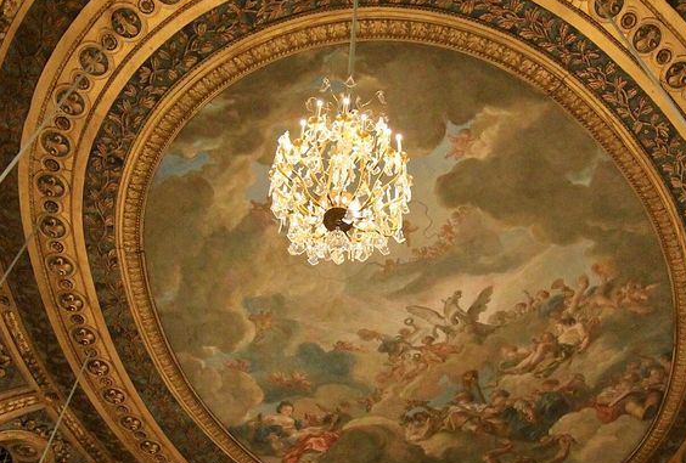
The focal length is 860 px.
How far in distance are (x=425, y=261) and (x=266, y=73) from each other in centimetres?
315

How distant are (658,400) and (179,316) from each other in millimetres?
6798

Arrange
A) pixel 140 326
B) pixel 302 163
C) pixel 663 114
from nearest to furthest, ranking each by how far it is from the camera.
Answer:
1. pixel 302 163
2. pixel 663 114
3. pixel 140 326

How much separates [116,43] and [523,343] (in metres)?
6.52

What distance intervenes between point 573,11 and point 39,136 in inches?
240

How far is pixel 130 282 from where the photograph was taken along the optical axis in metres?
11.2

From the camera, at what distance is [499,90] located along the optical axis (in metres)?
10.2

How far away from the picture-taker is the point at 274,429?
41.3 feet

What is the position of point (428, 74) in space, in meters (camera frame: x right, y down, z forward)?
(1.01, -1.82, 10.17)

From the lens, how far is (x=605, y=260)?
36.5 feet

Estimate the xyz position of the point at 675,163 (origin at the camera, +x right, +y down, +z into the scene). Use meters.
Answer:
(3.93, -0.80, 10.10)

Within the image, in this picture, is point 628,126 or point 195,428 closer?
point 628,126

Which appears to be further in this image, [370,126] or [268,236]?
[268,236]

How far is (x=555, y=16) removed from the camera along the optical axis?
31.4 feet

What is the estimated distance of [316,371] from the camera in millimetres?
12174

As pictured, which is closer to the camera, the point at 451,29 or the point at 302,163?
the point at 302,163

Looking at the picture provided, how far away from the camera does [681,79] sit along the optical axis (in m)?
9.26

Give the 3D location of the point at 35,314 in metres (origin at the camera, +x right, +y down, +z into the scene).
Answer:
(-3.82, 1.05, 10.86)

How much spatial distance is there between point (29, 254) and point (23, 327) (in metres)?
0.96

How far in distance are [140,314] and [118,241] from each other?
44.0 inches

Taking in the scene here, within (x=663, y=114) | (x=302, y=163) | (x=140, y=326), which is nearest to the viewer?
(x=302, y=163)

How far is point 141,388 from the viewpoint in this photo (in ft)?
39.0

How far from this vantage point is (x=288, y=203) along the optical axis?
7.15 metres
